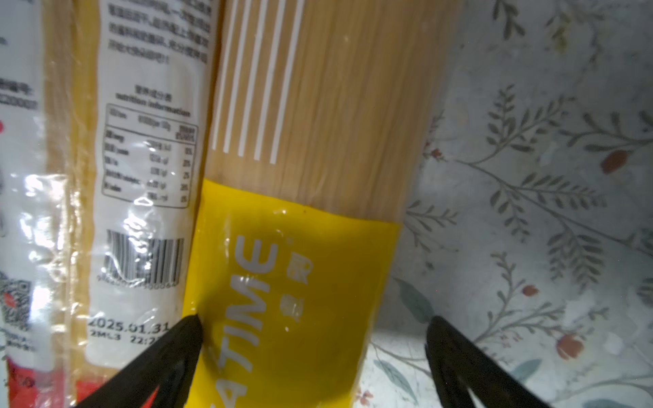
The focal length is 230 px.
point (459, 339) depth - 8 cm.
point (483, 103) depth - 9 cm.
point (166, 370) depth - 7 cm.
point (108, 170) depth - 8 cm.
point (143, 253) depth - 9 cm.
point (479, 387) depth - 7 cm.
